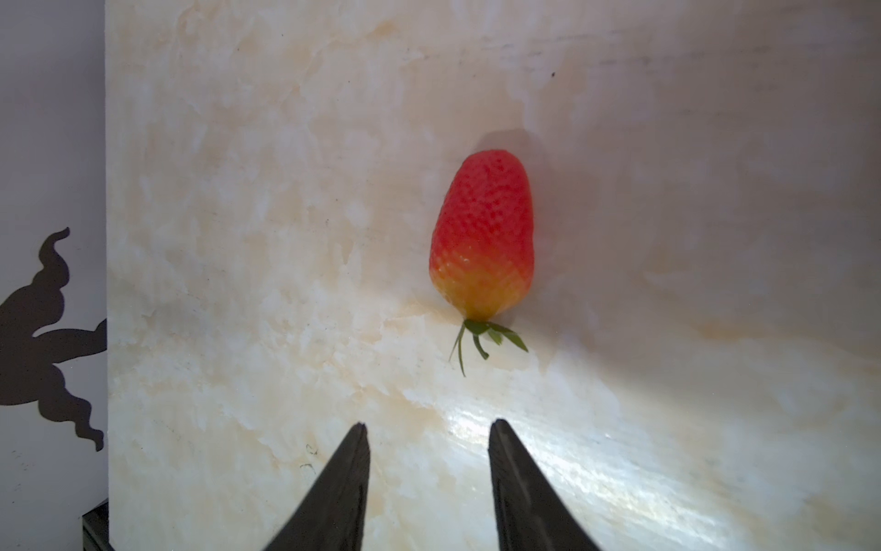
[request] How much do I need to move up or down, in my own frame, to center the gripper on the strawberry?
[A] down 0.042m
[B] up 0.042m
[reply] [B] up 0.042m
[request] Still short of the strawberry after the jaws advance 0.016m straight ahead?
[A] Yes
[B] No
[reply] [A] Yes
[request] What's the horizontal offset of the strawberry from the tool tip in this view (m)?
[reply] Right 0.017m.
